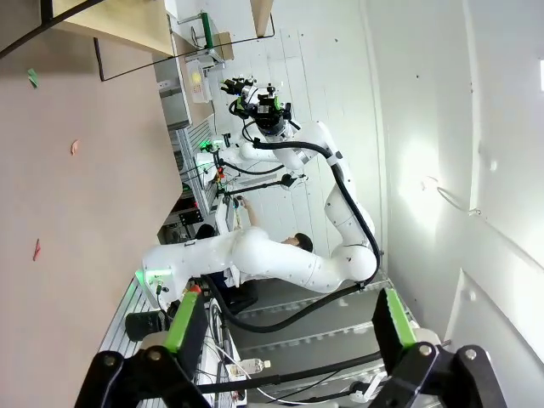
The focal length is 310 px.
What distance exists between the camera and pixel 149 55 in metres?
0.907

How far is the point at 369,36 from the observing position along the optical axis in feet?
10.684

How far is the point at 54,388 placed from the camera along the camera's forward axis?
0.854ft

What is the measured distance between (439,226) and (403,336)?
3511 millimetres

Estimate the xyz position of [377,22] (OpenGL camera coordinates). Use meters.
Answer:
(1.207, 2.393, -3.053)

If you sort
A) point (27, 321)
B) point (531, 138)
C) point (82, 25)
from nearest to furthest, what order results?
point (82, 25), point (27, 321), point (531, 138)

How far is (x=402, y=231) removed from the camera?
12.807 ft

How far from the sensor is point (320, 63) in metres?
3.410

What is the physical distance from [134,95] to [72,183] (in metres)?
0.446

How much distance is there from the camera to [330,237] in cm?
423.4

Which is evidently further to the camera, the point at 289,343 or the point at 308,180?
the point at 308,180

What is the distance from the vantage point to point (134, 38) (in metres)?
0.323

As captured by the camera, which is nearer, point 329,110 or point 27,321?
point 27,321

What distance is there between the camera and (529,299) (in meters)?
1.918

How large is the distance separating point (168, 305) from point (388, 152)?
350.9cm

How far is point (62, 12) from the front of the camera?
0.158 meters

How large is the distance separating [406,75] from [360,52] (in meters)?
0.730

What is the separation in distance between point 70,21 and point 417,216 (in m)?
3.821

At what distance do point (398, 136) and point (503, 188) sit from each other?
1.613 m

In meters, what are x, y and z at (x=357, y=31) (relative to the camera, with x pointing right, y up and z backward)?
(0.986, 2.352, -3.238)

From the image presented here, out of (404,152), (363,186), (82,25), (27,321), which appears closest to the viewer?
(82,25)

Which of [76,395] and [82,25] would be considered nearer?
[82,25]

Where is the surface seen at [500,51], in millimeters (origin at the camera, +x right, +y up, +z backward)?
(1742, 1323, -1691)
